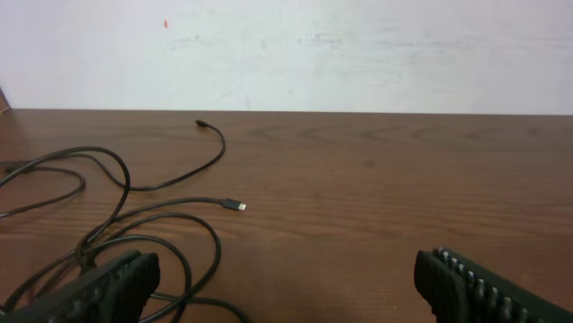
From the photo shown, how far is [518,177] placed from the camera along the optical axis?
0.43 meters

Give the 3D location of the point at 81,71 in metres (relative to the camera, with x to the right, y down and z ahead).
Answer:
(-0.401, -0.176, 0.557)

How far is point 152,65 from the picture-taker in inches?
21.89

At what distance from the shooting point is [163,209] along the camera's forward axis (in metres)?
0.35

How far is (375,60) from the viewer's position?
565 mm

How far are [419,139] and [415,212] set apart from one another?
0.687 ft

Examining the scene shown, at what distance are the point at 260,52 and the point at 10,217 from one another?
0.44 meters

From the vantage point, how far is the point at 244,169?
1.409ft

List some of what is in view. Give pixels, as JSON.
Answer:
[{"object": "black cables", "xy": [235, 205]}]

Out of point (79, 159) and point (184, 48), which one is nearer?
point (79, 159)

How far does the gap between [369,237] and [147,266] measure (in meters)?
0.27

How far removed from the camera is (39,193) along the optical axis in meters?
0.37

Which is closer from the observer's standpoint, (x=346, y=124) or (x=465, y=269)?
(x=465, y=269)

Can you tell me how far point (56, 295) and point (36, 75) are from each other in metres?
0.69

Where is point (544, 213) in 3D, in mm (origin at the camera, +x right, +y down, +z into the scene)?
(323, 65, 364)

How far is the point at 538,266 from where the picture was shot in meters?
0.30

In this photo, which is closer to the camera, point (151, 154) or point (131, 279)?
point (131, 279)

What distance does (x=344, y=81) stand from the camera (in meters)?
0.58
